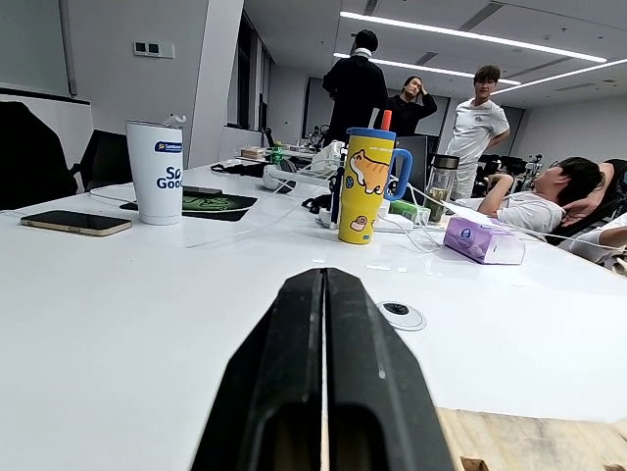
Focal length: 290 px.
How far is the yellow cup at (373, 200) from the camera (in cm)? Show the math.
Real size ≈ 20.7 cm
Edges: (368, 242), (382, 130)
Size in the image = √((382 − 368)² + (242 − 130)²) = 113 px
Distance = focal length × real size / size in the image = 290 × 20.7 / 113 = 53.1 cm
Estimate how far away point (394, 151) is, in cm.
56.7
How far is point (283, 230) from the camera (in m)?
0.615
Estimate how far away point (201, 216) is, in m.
0.630
